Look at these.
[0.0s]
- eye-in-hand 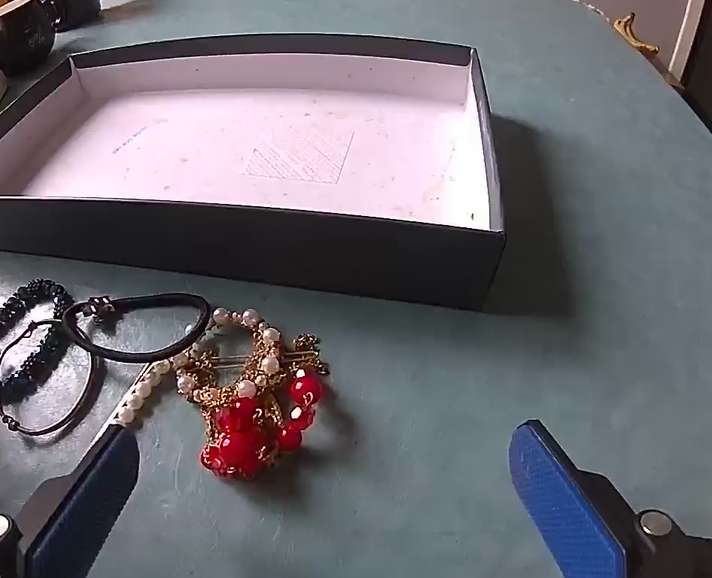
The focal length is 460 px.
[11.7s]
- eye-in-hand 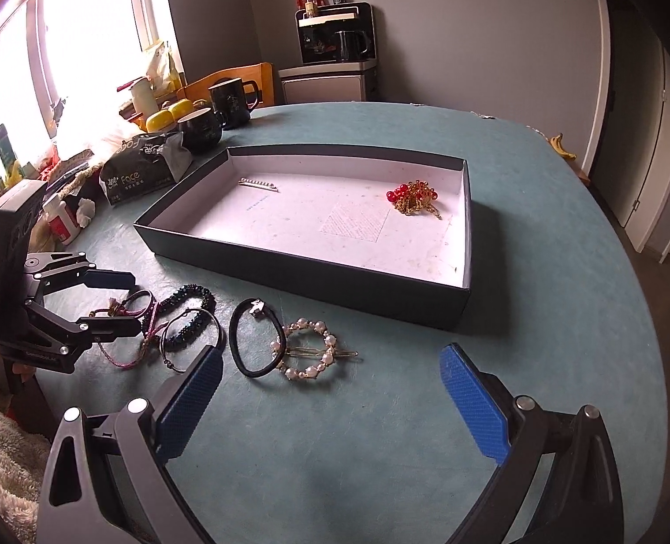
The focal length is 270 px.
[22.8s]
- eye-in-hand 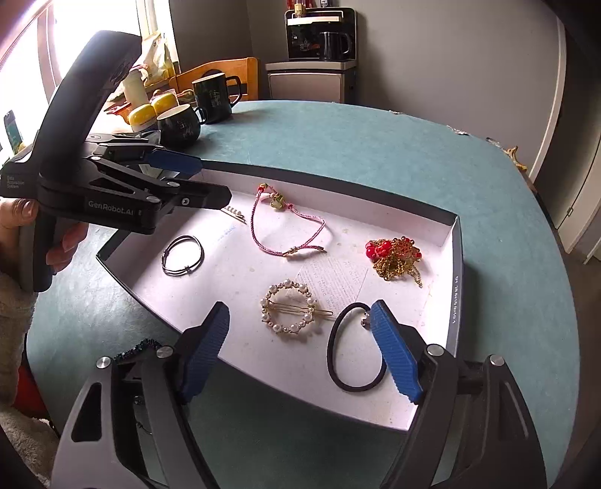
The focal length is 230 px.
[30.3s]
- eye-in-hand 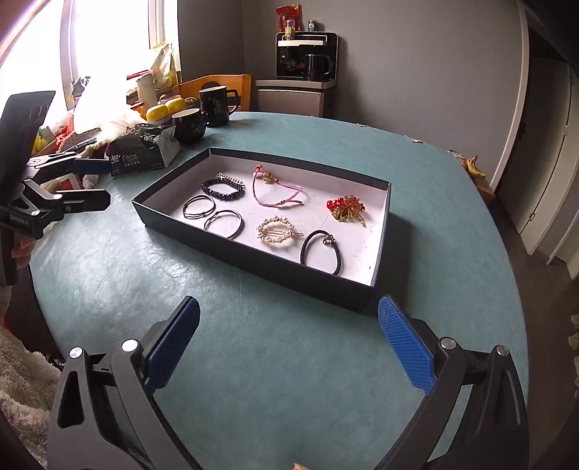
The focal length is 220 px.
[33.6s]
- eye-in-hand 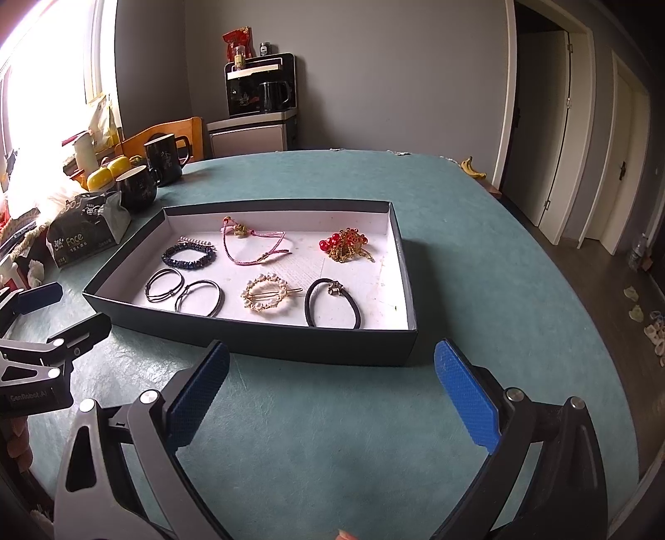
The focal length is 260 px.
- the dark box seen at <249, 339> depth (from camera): 6.0 in
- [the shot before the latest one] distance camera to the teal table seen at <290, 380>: 5.5 in
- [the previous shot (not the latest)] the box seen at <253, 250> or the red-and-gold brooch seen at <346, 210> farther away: the red-and-gold brooch
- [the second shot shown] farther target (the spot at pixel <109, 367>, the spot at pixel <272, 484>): the spot at pixel <109, 367>
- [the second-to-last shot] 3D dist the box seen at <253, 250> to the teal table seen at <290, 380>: 4.2 in
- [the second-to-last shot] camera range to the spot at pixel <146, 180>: 14.1 in
